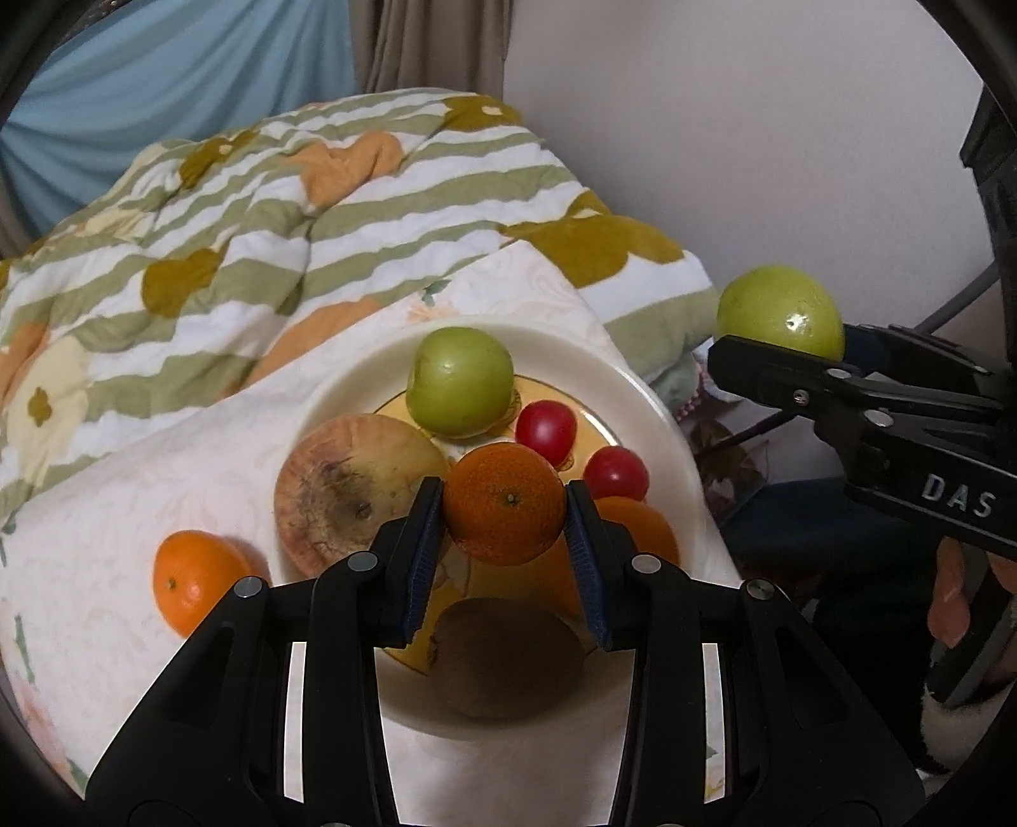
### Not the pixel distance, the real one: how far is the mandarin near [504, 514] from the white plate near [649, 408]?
I get 12.1cm.

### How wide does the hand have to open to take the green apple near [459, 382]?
Around 4.9cm, I'd say.

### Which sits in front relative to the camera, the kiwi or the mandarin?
It's the mandarin.

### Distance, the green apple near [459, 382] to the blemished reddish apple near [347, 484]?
That's roughly 6.4cm.

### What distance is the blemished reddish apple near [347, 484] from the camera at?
It's roughly 12.2cm from the lens.

